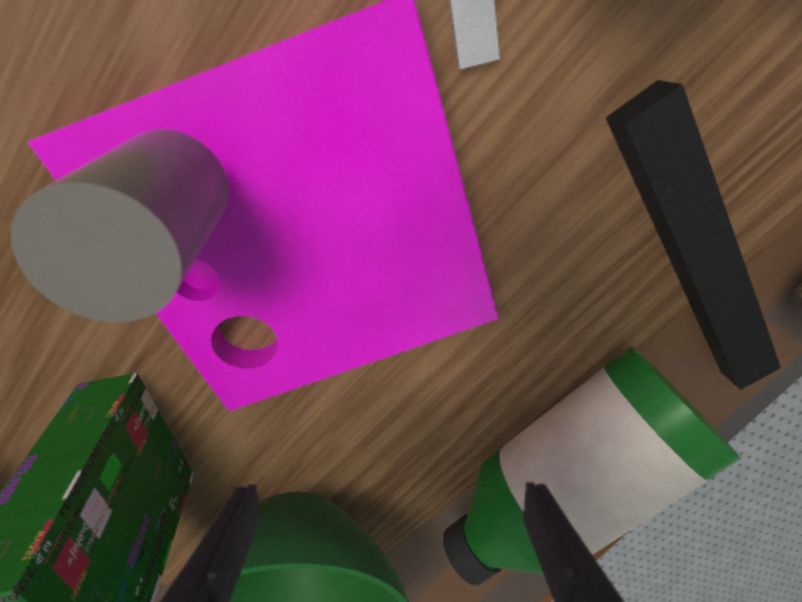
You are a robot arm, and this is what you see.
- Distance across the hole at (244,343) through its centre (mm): 25
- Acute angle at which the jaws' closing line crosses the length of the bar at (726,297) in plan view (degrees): 53
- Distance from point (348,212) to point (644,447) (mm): 144
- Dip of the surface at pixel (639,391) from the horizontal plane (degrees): 78
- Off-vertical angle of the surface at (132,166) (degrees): 0
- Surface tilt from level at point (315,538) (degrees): 69
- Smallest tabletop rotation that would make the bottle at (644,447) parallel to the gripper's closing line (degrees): 48
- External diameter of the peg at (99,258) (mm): 33
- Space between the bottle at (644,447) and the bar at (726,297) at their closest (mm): 23
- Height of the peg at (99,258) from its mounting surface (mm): 54
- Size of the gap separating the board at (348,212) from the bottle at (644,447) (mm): 56
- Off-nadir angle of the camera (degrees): 31
